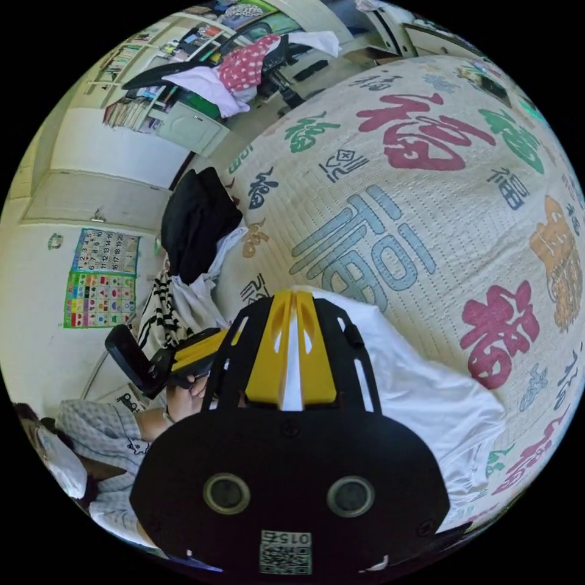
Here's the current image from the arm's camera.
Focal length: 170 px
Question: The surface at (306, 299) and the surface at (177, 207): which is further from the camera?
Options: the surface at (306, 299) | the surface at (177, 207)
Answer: the surface at (177, 207)

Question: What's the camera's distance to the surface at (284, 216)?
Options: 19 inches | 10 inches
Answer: 10 inches

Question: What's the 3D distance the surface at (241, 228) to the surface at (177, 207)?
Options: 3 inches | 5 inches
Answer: 5 inches

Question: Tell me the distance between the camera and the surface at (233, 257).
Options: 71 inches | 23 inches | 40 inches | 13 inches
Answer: 13 inches

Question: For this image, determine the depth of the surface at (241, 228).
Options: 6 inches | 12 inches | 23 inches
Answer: 12 inches

